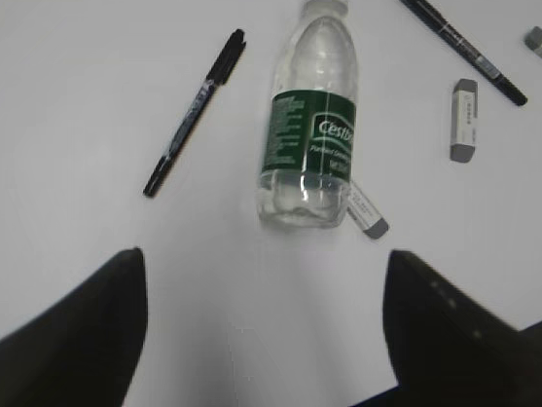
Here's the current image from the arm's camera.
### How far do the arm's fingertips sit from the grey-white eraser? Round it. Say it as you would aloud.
twenty-four centimetres

